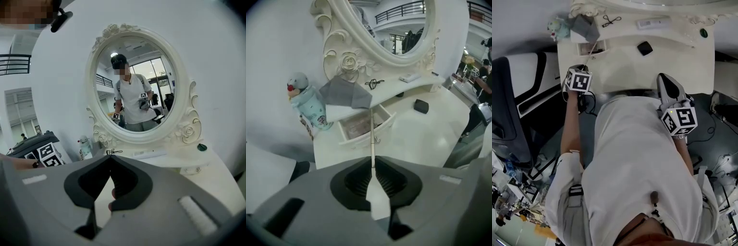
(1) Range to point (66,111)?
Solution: About 0.532 m from the camera.
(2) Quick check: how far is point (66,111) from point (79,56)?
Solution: Somewhere around 0.469 m.
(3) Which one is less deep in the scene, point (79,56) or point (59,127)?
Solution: Point (79,56) is in front.
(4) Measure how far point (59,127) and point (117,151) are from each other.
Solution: Approximately 0.754 m.
